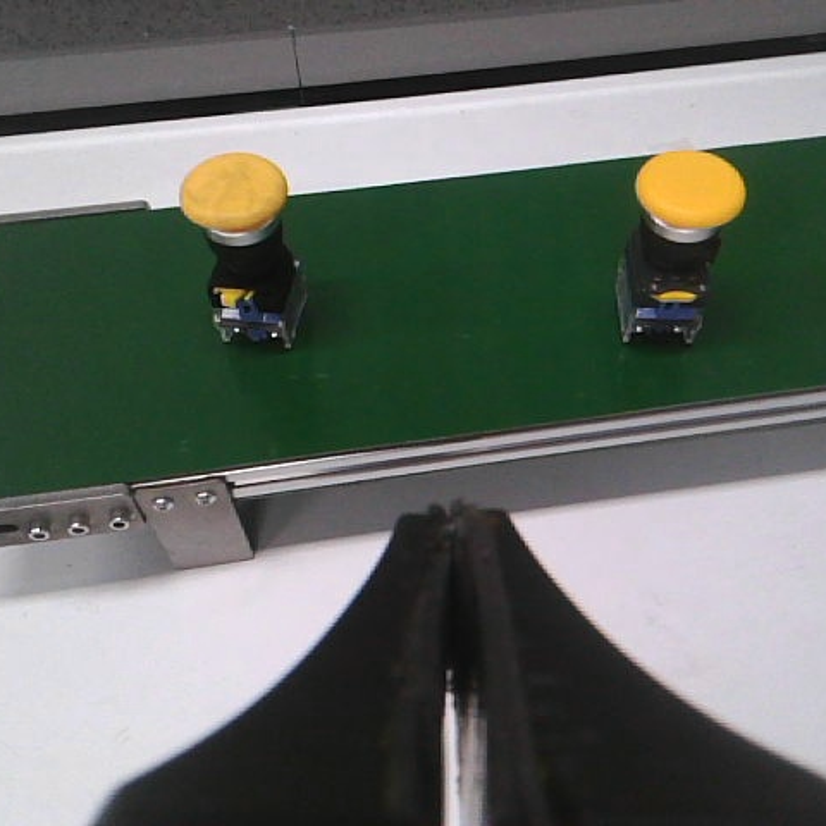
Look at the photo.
Does the yellow button located at column 236, row 190 stay within the width that fits between gripper fingers opened to 2 centimeters? Reply YES or NO.
NO
camera fixed. does the yellow button located at column 236, row 190 move left or right to get centred horizontally?
right
Which way, up or down in the image, would the yellow button located at column 236, row 190 have to slide to end up at the green conveyor belt located at column 458, row 317?
down
Which horizontal direction does the yellow button located at column 236, row 190 take toward the green conveyor belt located at column 458, row 317 in this image, right or left?
right
